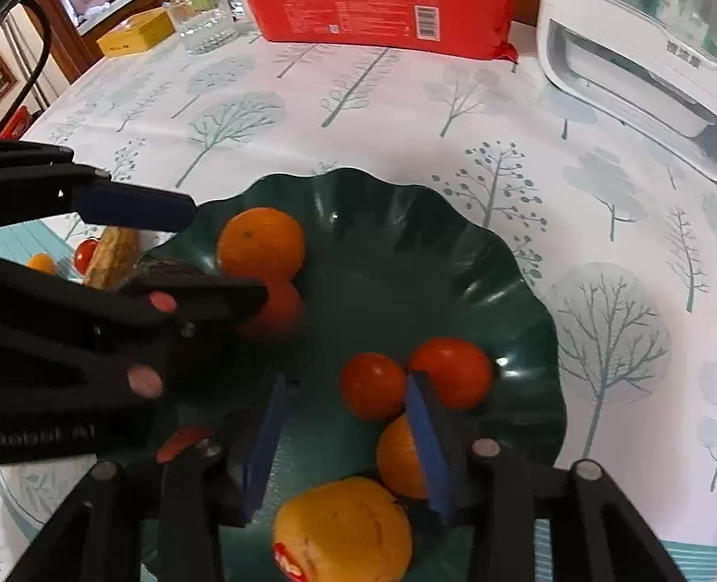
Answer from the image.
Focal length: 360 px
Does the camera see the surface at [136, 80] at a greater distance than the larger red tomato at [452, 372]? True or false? True
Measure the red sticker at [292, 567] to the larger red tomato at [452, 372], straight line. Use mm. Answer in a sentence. I'd say 97 mm.
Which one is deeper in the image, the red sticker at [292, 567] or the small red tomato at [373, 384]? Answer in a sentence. It's the small red tomato.
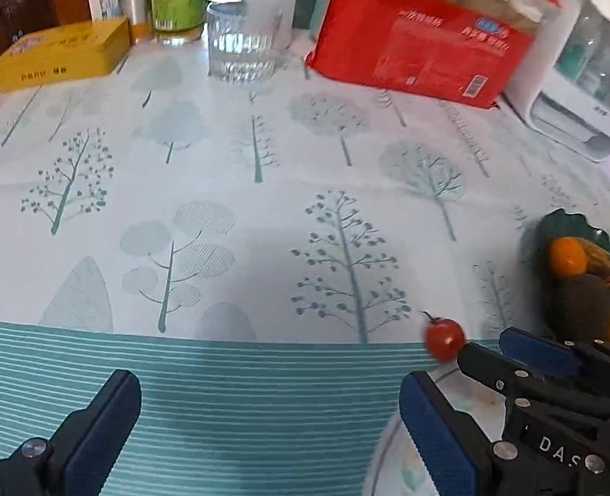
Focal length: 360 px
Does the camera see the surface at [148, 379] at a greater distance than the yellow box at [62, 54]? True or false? False
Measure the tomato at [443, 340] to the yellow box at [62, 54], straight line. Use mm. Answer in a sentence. I'd say 491 mm.
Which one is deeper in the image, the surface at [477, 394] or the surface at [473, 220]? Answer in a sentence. It's the surface at [473, 220].
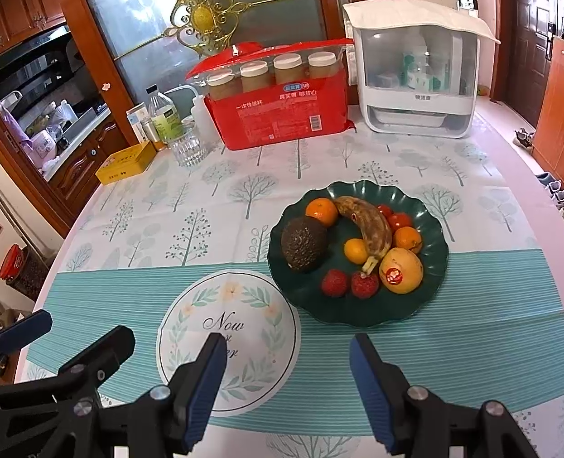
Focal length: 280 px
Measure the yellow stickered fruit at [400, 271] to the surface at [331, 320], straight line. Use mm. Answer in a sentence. I'd say 95 mm.
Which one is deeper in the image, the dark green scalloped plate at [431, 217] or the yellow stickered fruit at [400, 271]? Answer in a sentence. It's the dark green scalloped plate.
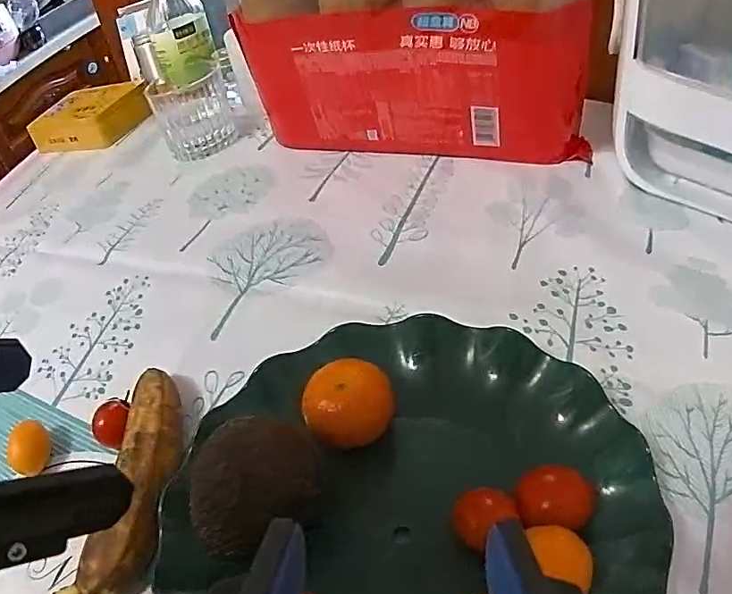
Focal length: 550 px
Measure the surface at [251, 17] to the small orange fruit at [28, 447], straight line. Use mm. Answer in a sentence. I'd say 364 mm.
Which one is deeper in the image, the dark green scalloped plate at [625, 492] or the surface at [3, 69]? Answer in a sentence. It's the surface at [3, 69].
